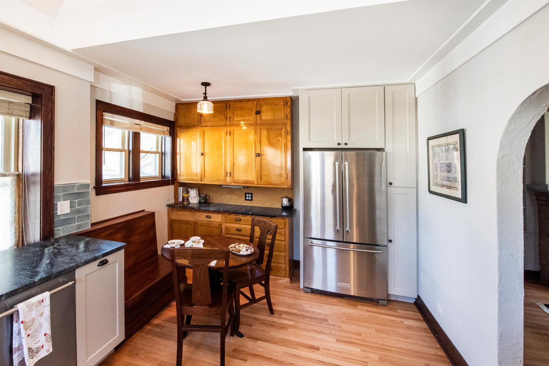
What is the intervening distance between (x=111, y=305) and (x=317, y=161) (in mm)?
2430

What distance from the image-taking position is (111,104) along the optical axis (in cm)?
260

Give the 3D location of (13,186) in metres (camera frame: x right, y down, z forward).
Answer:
(-2.16, 0.03, 1.80)

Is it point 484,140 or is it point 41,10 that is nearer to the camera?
point 484,140

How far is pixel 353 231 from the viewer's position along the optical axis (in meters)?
2.62

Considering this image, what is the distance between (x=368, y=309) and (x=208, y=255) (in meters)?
2.00

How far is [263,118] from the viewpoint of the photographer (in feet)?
10.4

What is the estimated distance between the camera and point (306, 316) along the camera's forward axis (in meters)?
2.35

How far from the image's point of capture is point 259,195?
3.63 metres

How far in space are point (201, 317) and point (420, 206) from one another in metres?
2.74

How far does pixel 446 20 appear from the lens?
150cm

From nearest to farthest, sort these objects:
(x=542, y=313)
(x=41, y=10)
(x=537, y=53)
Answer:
(x=537, y=53) < (x=41, y=10) < (x=542, y=313)

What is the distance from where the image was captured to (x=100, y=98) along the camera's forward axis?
8.17 ft

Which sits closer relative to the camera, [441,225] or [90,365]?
[90,365]

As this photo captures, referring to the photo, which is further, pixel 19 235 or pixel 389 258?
pixel 389 258

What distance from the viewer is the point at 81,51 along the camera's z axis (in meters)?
1.95

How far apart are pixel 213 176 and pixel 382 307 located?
2870 millimetres

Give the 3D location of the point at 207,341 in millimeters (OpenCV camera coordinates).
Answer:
(-617, 1459, 2004)

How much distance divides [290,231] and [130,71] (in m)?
2.73

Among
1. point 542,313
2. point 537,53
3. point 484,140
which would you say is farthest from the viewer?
point 542,313

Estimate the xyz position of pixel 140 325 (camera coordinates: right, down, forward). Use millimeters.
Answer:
(-1301, 1378, 2111)

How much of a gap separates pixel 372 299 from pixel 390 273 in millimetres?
400

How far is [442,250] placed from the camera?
2041 mm
